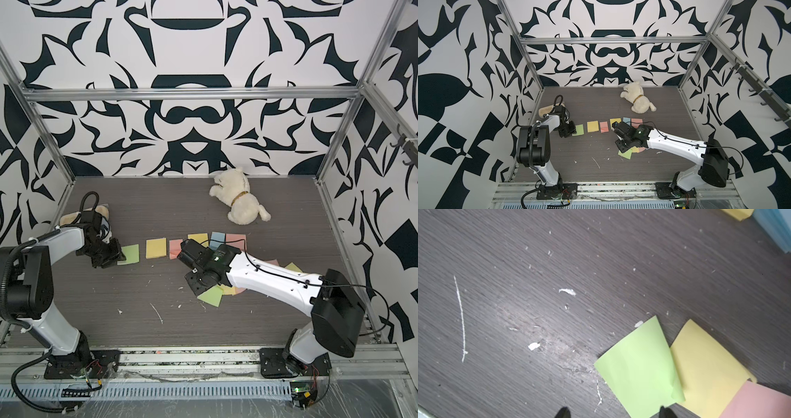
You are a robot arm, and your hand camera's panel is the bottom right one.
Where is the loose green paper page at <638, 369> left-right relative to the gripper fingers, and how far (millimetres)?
Around 17 millimetres right.
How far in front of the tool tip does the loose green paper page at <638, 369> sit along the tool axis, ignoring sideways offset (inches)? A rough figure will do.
About 3 inches.
